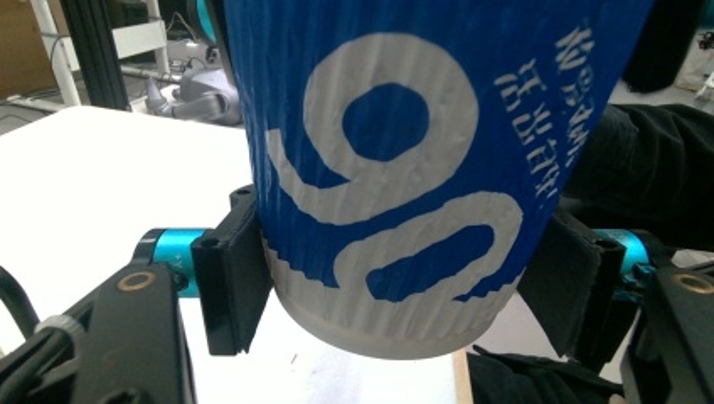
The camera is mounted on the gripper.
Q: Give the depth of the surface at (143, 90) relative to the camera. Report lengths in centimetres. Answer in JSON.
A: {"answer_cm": 220}
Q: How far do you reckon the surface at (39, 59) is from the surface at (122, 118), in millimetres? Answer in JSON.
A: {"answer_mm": 2188}
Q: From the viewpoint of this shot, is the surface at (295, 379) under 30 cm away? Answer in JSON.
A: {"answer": true}
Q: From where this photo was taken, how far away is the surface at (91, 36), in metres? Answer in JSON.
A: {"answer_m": 1.07}
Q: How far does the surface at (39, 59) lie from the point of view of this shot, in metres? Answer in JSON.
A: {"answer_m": 2.05}
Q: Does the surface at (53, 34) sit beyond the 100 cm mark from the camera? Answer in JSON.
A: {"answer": true}
